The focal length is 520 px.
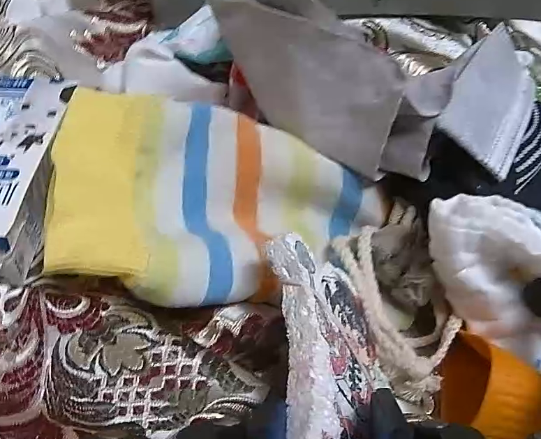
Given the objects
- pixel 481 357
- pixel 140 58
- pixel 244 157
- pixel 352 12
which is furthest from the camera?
pixel 352 12

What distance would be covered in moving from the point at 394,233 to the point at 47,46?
0.795 feet

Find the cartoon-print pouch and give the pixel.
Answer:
[331,348]

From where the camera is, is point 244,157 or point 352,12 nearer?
point 244,157

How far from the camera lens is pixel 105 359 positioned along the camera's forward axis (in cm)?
17.9

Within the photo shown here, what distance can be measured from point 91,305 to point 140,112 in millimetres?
90

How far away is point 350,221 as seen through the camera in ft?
0.820

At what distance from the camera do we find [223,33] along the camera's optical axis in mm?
253

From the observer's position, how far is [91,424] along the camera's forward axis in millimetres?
162

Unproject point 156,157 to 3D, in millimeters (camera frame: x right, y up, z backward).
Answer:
(-51, 28, -226)

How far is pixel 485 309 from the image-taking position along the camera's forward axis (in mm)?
200

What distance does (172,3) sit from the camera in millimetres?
353

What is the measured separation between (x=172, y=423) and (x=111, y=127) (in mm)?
128

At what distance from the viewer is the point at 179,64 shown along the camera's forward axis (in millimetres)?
327

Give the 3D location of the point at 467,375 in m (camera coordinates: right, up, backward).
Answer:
(0.083, -0.066, -0.204)

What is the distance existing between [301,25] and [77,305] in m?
0.158

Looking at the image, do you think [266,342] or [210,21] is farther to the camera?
[210,21]

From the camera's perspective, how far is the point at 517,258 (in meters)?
0.189
